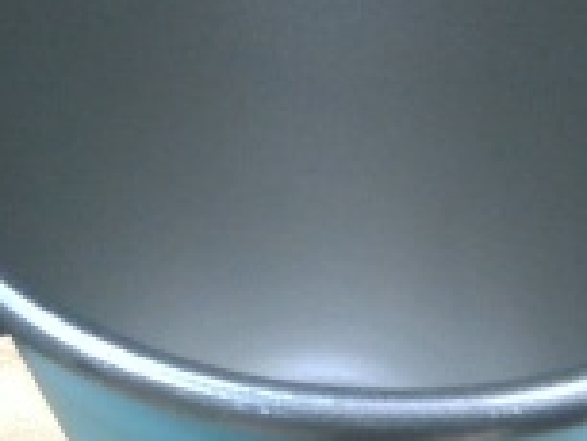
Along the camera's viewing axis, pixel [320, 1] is 0.12 m out.
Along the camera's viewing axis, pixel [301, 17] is 0.12 m out.
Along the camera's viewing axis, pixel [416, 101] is 0.12 m out.
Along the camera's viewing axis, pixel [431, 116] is 0.12 m out.
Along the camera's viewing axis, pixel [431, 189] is 0.13 m out.
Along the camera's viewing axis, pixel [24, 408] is 0.18 m out.
